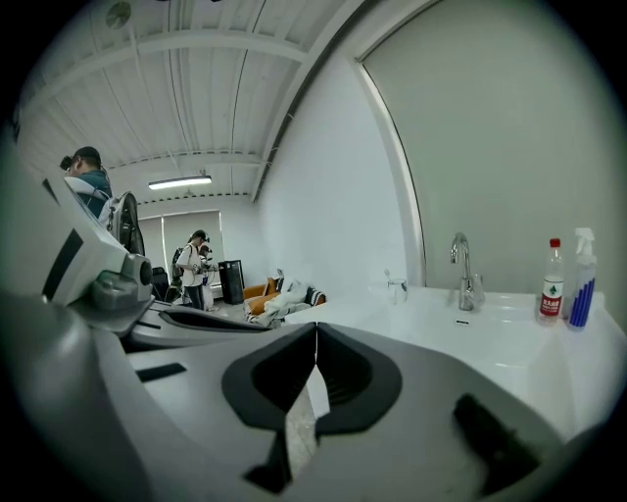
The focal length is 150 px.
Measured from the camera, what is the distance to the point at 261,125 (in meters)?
1.69

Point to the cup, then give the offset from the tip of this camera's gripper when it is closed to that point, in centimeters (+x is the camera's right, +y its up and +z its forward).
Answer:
[397, 285], offset (34.1, -9.0, 44.9)

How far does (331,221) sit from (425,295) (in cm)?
77.0

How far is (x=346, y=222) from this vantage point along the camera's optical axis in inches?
37.07

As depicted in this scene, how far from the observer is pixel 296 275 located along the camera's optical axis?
1818 mm

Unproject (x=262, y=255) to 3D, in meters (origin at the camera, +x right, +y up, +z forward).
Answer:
(-1.329, -0.112, 3.535)

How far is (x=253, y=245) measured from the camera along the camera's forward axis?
3499mm

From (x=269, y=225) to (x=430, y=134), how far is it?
2.64 meters

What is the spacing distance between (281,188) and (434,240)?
192.0 centimetres

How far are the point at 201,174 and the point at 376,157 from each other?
325.8 cm

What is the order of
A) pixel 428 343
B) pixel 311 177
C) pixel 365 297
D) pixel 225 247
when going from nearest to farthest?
pixel 428 343
pixel 365 297
pixel 311 177
pixel 225 247

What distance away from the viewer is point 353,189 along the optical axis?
851 mm

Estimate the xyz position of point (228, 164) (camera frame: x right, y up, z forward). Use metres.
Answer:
(-1.496, 1.490, 2.119)

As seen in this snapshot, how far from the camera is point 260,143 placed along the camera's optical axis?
6.739 ft

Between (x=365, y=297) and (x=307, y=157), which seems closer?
(x=365, y=297)

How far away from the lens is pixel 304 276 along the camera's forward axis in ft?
5.29

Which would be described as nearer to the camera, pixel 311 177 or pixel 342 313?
pixel 342 313

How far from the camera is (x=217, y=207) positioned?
330.6 centimetres
